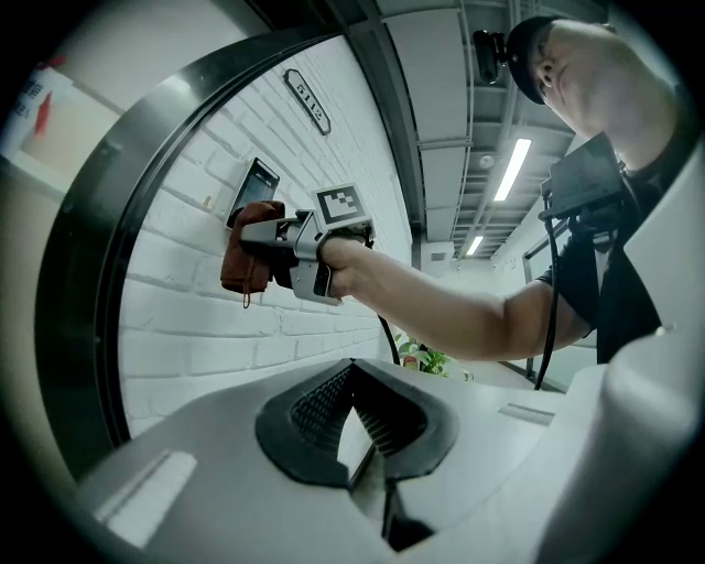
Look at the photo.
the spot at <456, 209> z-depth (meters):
2.646
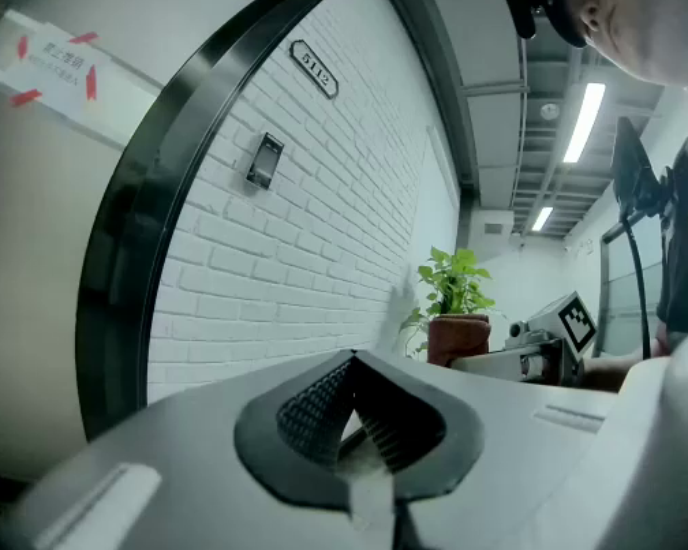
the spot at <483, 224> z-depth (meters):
3.742
